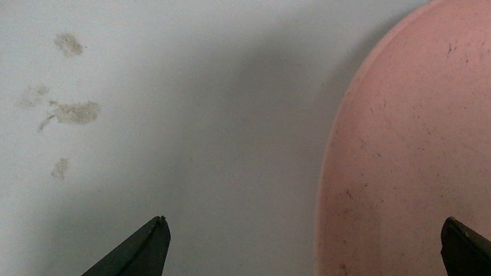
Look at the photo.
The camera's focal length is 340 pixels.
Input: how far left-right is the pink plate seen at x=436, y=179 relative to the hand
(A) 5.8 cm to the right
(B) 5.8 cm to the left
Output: (A)
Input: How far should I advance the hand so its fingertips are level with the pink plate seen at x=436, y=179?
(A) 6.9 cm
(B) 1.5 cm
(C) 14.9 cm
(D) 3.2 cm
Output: (D)
